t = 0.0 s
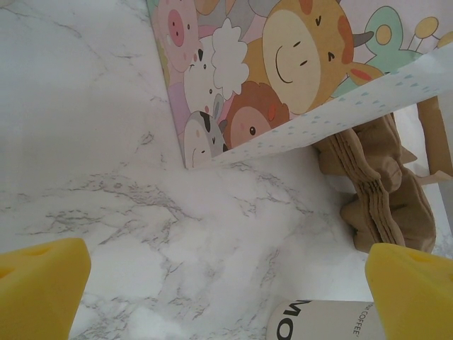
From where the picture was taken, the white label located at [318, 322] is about 0.21m away.
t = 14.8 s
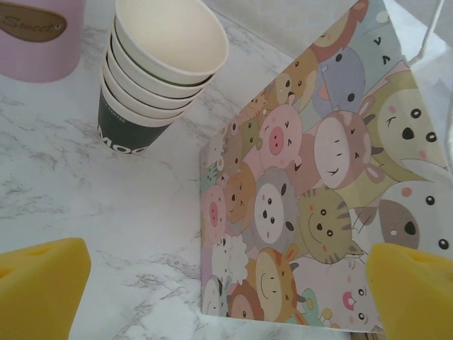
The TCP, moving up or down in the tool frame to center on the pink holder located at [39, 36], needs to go 0.05m up.
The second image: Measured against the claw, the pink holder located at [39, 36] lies left.
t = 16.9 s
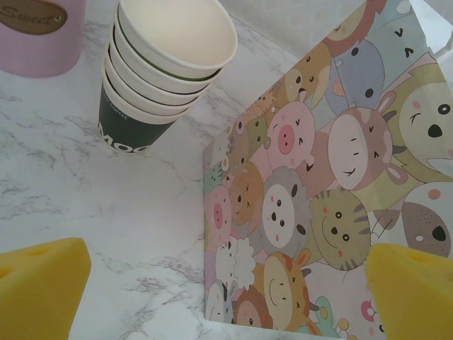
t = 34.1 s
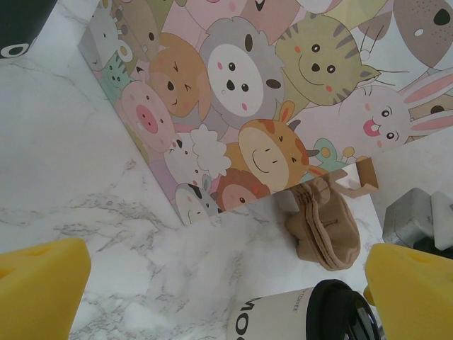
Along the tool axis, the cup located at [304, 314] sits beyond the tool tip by 0.06m.
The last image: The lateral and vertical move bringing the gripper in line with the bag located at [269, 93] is 0.03m to the right and 0.03m up.
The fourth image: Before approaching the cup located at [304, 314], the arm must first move 0.06m to the right and 0.13m down.
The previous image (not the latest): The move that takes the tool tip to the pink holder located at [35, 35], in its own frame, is 0.18m to the left, 0.05m up and 0.21m forward.
